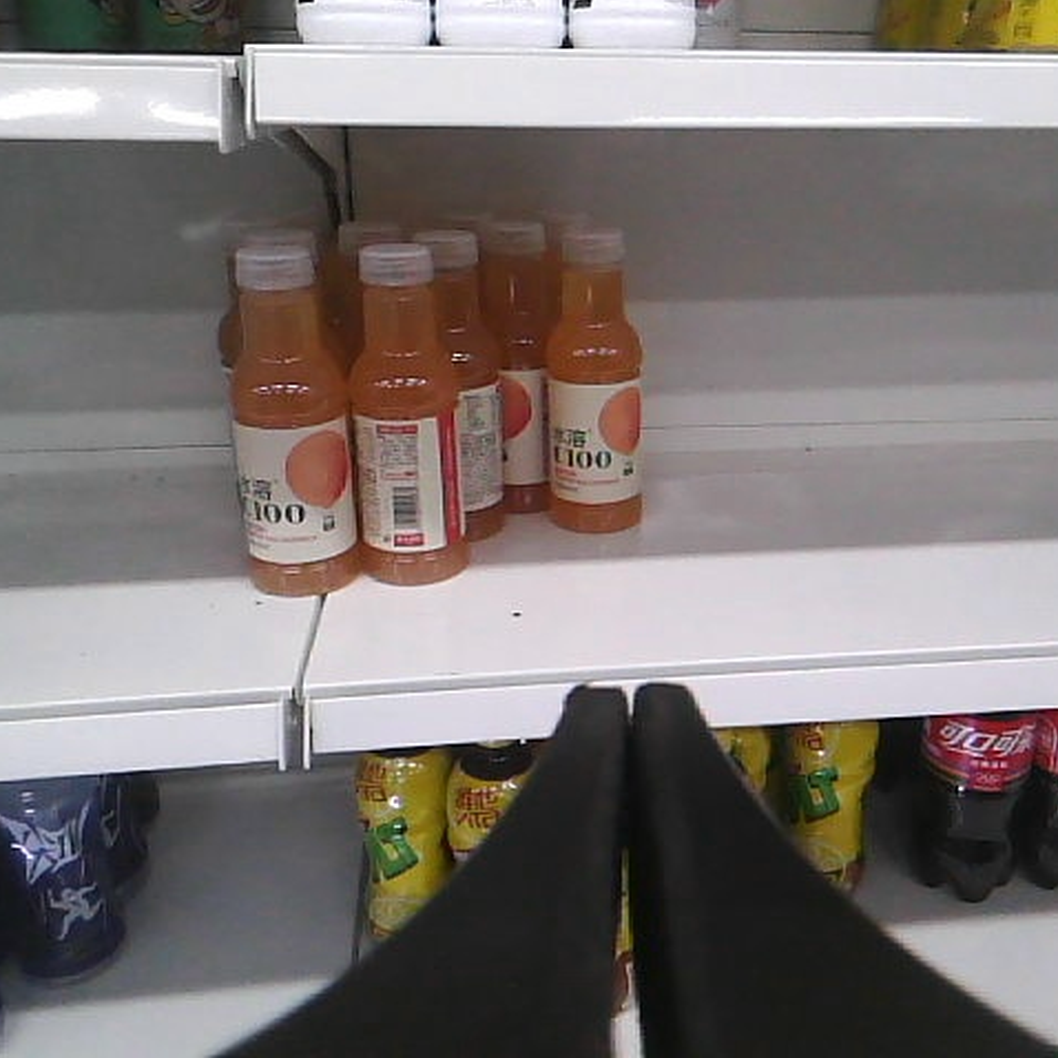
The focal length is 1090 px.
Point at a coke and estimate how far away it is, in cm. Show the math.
Location: (974, 753)
Opposite edges: (917, 801), (1012, 808)
Size in pixels = √((1012 - 917)² + (808 - 801)²) = 95 px
Real size ≈ 6.7 cm
Distance = focal length × real size / size in pixels = 1090 × 6.7 / 95 = 76.9 cm
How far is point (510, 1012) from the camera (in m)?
0.06
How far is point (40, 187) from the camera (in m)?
0.76
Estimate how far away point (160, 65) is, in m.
0.43
